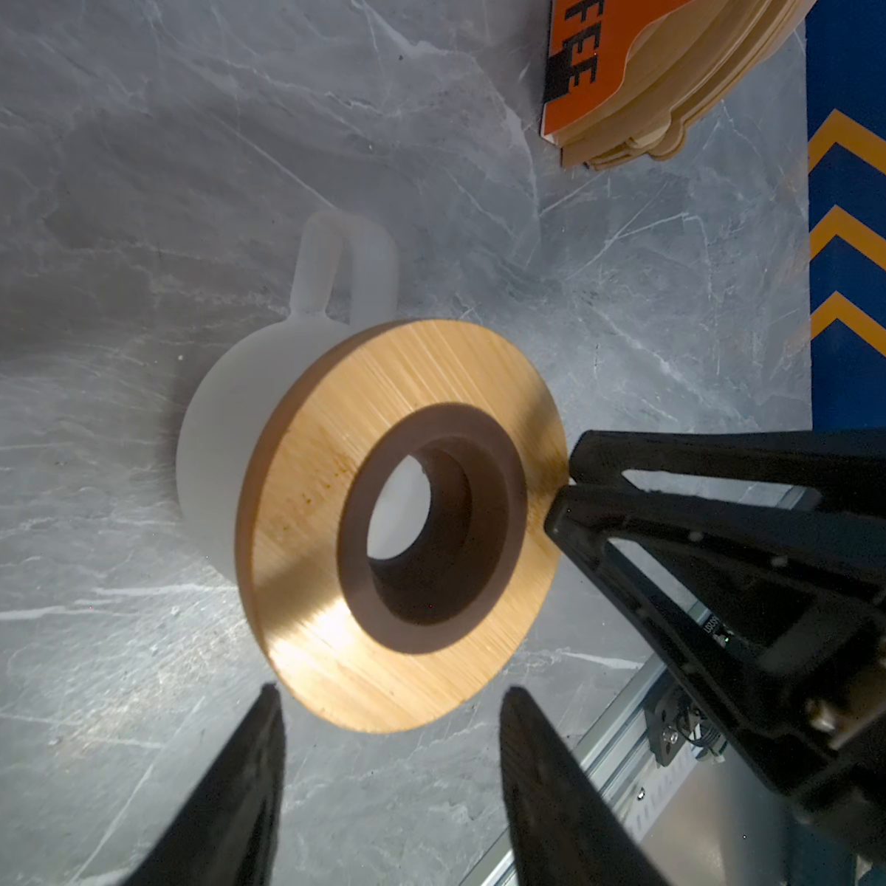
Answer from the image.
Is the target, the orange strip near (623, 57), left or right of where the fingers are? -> Right for the orange strip near (623, 57).
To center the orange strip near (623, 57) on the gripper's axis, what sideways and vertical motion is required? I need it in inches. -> Go 4.3 in right and 5.1 in up.
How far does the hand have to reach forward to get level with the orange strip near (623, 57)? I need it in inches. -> 8.3 in.
